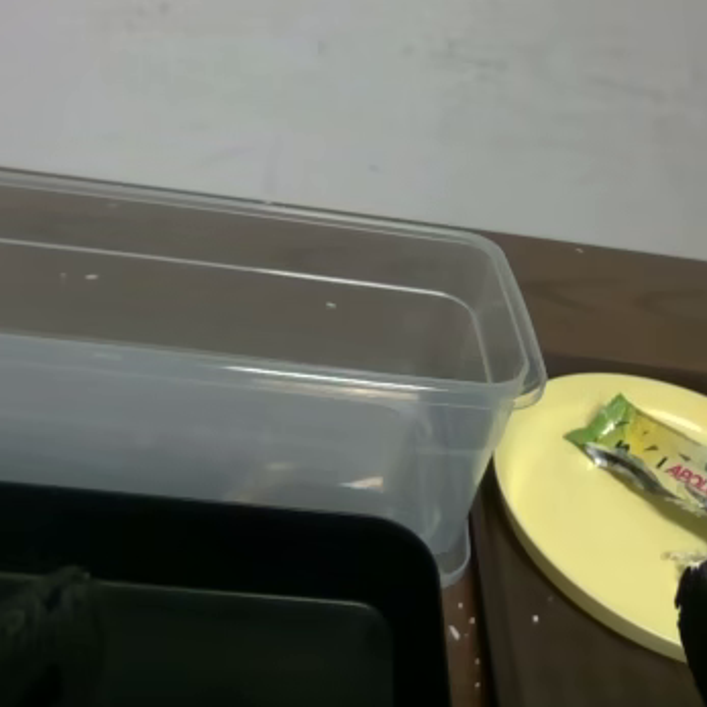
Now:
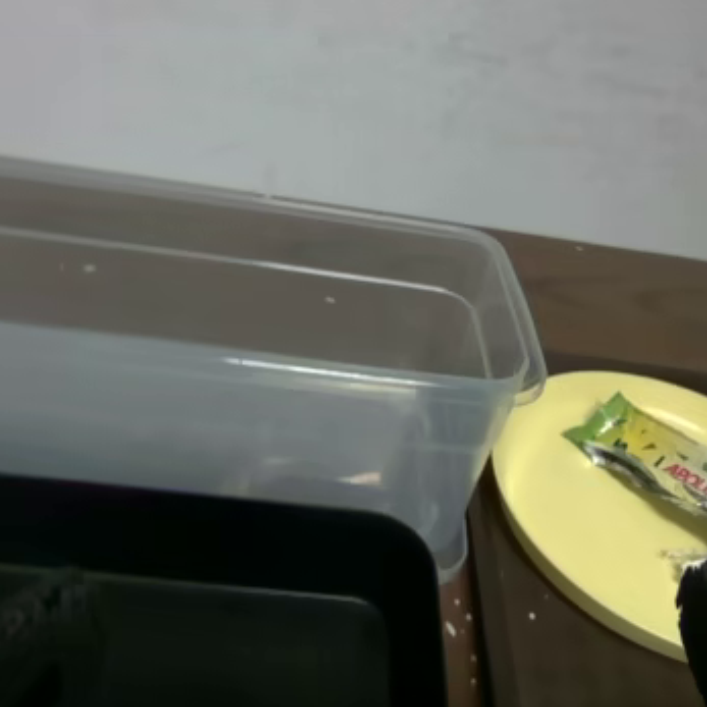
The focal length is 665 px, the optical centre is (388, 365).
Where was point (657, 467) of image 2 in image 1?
[659, 468]
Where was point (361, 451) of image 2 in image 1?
[363, 456]
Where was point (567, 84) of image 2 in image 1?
[565, 87]
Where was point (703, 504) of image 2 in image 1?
[706, 505]
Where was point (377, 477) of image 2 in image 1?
[380, 482]
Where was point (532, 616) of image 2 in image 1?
[536, 619]
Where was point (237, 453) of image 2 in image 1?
[239, 459]
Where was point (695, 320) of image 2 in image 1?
[696, 321]
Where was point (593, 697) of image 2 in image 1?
[598, 700]
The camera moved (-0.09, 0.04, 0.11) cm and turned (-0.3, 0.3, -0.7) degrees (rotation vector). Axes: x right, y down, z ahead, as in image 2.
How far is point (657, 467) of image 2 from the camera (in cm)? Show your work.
In image 1: (659, 468)
Lens distortion: small
Corrected for the turn = (659, 468) rotated by (0.3, -0.3, 0.7) degrees = (653, 467)
Parallax in x = 653 - 657 = -4 px, too small to triangulate
Estimated depth ≈ 33.3 cm
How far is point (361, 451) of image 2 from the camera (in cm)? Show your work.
In image 1: (363, 456)
Lens distortion: small
Corrected for the turn = (363, 456) rotated by (0.3, -0.3, 0.7) degrees = (358, 452)
Parallax in x = 358 - 361 = -3 px, too small to triangulate
Estimated depth ≈ 24.3 cm
